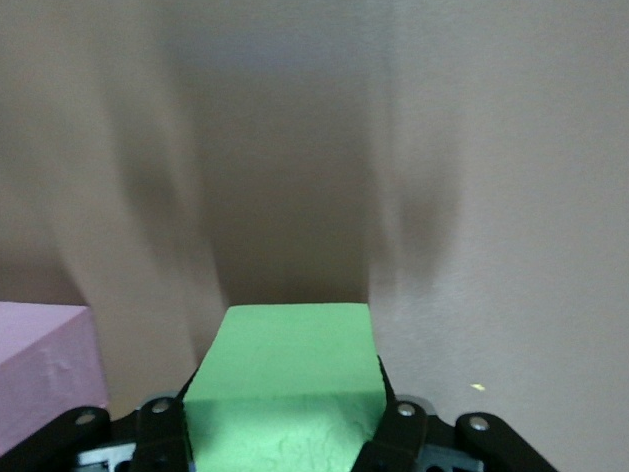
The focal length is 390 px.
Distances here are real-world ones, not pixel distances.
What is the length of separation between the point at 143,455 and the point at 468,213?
13.9 centimetres

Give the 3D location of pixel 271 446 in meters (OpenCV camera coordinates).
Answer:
(-0.013, 0.062, 0.112)

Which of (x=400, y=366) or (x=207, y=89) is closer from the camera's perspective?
(x=207, y=89)

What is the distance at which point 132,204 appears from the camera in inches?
7.04

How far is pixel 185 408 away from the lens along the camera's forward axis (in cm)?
10.8

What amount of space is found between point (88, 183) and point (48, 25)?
0.066 m

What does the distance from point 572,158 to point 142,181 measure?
0.180m

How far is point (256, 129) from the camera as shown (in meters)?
0.162

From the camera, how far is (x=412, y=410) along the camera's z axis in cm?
11.3

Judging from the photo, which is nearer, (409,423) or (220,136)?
(409,423)

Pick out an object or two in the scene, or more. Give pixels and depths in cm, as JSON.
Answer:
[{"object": "green block", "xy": [285, 380], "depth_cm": 11.5}]

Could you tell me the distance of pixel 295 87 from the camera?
0.155 metres

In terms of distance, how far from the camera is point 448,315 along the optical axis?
0.570ft

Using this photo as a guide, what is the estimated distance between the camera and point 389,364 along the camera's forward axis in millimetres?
185

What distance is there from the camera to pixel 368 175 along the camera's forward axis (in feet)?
0.529

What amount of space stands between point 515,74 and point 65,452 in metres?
0.184

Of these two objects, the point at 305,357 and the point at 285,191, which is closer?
the point at 305,357

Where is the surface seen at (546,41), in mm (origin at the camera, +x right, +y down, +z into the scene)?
(84, -71, 140)
